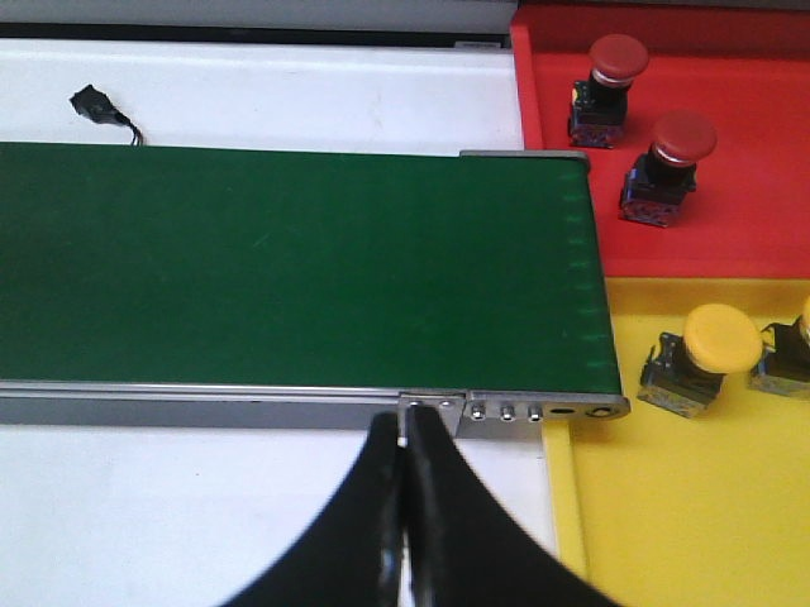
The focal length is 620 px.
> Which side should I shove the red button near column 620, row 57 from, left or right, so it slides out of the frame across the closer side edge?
Left
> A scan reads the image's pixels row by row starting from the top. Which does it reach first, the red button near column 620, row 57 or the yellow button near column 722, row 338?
The red button
